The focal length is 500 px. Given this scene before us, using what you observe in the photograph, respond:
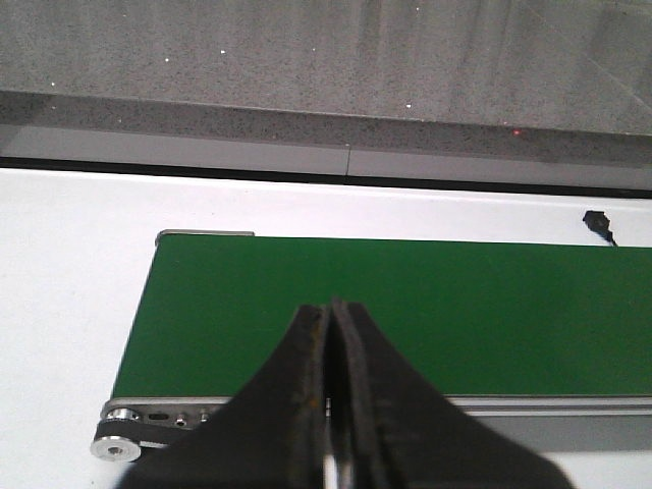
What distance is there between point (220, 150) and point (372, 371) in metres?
0.523

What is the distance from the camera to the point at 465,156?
1.941ft

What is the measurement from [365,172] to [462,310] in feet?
0.891

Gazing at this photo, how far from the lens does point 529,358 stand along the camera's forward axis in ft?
1.142

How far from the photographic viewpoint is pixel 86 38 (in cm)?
64.5

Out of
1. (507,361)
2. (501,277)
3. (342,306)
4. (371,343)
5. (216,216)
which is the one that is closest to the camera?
(371,343)

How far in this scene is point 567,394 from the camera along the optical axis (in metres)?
0.329

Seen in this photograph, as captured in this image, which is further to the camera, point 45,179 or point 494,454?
point 45,179

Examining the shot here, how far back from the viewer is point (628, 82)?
27.67 inches

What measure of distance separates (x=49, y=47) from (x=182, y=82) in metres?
0.185

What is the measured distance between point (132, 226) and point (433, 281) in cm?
31.2

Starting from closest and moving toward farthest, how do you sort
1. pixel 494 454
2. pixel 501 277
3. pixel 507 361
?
pixel 494 454 < pixel 507 361 < pixel 501 277

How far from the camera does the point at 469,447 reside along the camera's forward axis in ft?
0.204

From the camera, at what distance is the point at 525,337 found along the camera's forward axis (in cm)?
36.2

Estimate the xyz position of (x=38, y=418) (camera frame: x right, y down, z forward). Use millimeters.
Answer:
(-203, 138, 354)

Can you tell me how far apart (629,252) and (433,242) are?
17.5cm

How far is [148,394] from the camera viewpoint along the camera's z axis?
0.301 m

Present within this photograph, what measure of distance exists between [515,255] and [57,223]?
444mm

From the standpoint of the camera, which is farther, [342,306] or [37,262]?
[37,262]

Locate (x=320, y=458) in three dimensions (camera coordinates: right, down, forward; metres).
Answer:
(-0.001, 0.033, 0.070)

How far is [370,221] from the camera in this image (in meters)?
0.562

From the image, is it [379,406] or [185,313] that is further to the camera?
[185,313]

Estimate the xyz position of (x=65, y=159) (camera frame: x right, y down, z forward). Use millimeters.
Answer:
(-303, -72, 584)
